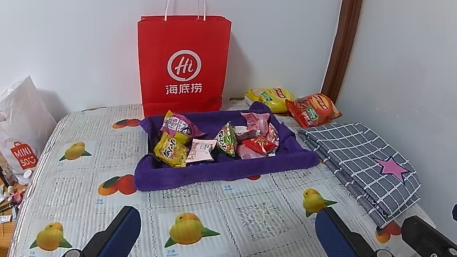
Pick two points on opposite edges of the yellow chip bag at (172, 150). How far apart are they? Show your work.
Physical size ≈ 5.1 cm
Edges: (165, 162), (179, 141)
Size in pixels = √((179 − 165)² + (162 − 141)²) = 25 px
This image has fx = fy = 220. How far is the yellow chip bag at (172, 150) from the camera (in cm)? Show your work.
Depth = focal length × physical size / size in pixels = 220 × 5.1 / 25 = 44.9 cm
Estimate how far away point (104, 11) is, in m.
0.449
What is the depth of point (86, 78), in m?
0.550
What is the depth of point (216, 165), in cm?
41.0
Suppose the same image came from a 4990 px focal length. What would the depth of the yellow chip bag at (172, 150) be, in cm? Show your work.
Depth = focal length × physical size / size in pixels = 4990 × 5.1 / 25 = 1018.0 cm
